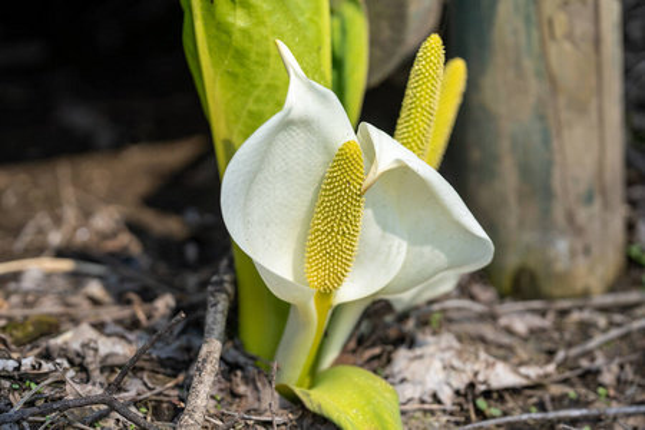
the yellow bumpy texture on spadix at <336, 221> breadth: 0.023 m
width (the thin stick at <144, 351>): 0.003 m
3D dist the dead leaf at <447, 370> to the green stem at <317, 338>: 0.111 m
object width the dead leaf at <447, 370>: 0.044 m
